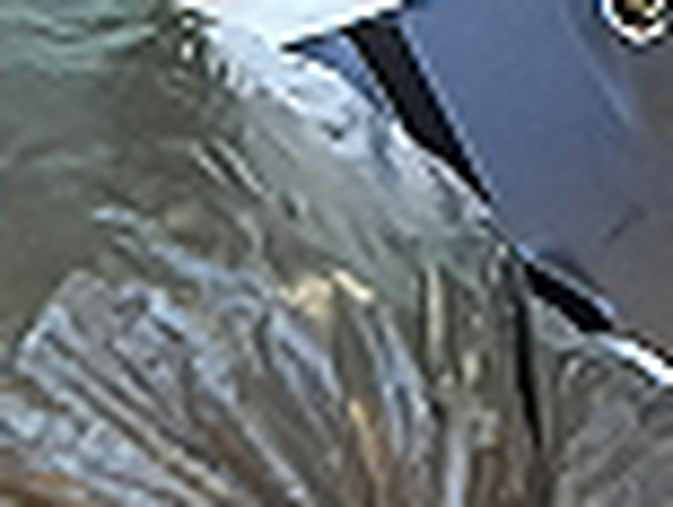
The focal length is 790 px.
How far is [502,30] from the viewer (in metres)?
0.580

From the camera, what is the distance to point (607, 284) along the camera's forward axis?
0.561m

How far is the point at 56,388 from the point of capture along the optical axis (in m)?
0.132

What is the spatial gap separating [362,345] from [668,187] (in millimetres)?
512

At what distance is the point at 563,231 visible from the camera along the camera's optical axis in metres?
0.556

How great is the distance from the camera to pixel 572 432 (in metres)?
0.157

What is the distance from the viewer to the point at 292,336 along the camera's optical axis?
141 mm

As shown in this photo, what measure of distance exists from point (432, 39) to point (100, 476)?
478 mm

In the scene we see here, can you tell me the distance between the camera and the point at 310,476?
12.9 cm

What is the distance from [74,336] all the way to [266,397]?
36 mm

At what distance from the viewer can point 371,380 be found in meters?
0.141

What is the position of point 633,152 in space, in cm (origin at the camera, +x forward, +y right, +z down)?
(59.5, 20.9, -7.1)

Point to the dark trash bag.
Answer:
[13, 301]

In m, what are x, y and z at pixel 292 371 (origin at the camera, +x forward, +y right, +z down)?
(0.137, -0.008, 0.021)

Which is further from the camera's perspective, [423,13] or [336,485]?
[423,13]

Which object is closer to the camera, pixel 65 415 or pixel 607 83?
pixel 65 415

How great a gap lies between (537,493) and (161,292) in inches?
3.04

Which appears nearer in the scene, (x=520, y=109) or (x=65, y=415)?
(x=65, y=415)
